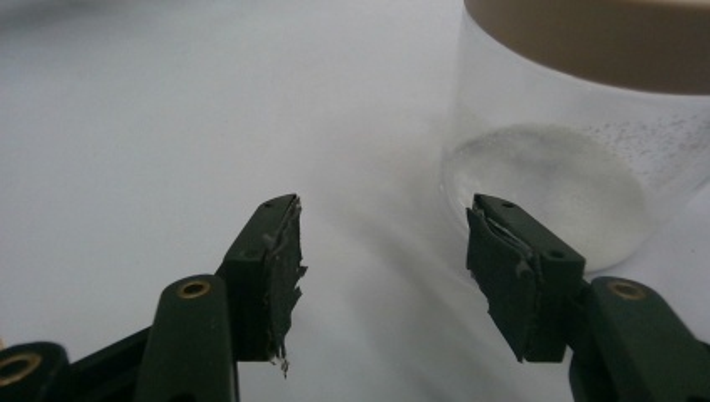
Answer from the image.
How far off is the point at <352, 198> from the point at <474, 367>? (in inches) 3.1
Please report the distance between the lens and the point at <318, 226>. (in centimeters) 14.7
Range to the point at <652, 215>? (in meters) 0.101
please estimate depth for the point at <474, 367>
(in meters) 0.111
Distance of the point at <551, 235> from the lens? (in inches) 3.0
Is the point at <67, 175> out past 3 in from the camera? yes
